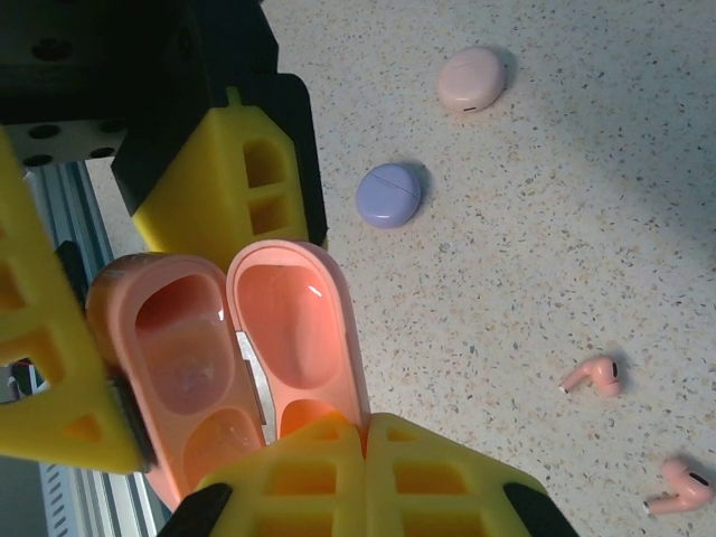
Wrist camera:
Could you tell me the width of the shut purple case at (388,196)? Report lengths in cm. 5.0 cm
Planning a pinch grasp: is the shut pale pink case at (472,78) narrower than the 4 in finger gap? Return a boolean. True
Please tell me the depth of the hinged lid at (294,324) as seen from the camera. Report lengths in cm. 8.8 cm
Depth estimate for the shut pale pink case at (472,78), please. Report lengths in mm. 310 mm
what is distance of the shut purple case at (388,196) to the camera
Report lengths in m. 0.313 m
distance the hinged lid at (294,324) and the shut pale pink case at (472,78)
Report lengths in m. 0.283 m
